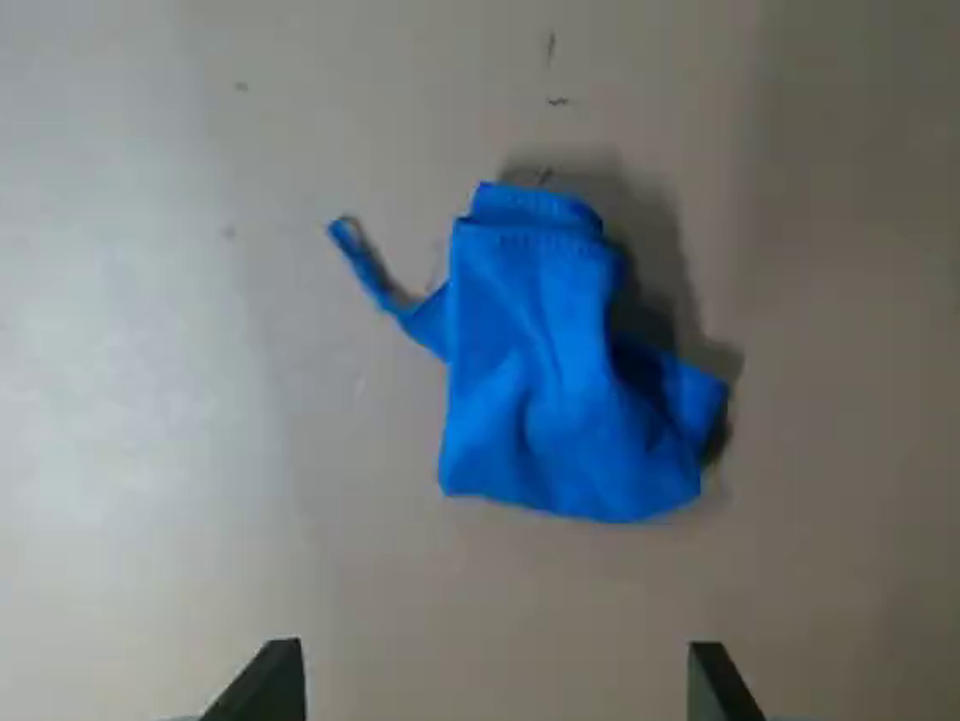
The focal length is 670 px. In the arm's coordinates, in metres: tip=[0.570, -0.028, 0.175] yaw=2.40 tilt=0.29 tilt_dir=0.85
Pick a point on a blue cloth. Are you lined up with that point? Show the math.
Blue cloth: pixel (561, 388)
Where the gripper would land: (515, 417)
Offset right in the image ≈ 0.020 m
Offset up in the image ≈ 0.015 m
Image right, in the arm's axes = (cos(yaw), sin(yaw)) = (cos(2.40), sin(2.40)) = (-0.737, 0.675)
Image up, in the arm's axes = (-sin(yaw), cos(yaw)) = (-0.675, -0.737)
Move = offset right * image right + offset up * image up = 0.020 * (-0.737, 0.675) + 0.015 * (-0.675, -0.737) = (-0.025, 0.002) m
Target = tip + move = (0.570, -0.028) + (-0.025, 0.002) = (0.545, -0.026) m
Length of the move = sqrt((-0.025)^2 + 0.002^2) = 0.025 m
Lined up (within 0.02 m)? 0.025 >= 0.02, so no
